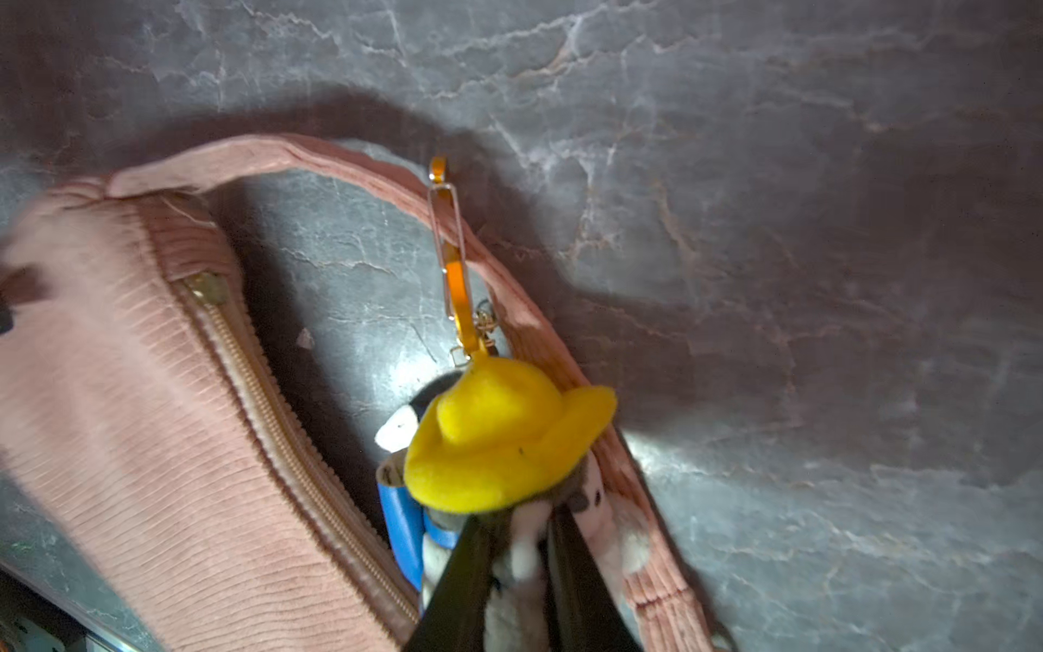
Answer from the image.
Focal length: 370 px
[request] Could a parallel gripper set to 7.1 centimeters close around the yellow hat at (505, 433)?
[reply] yes
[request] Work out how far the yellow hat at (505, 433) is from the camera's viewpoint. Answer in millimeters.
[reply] 85 millimeters
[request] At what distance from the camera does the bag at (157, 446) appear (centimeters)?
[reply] 13.7 centimeters
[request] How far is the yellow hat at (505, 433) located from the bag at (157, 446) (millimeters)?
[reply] 144 millimeters
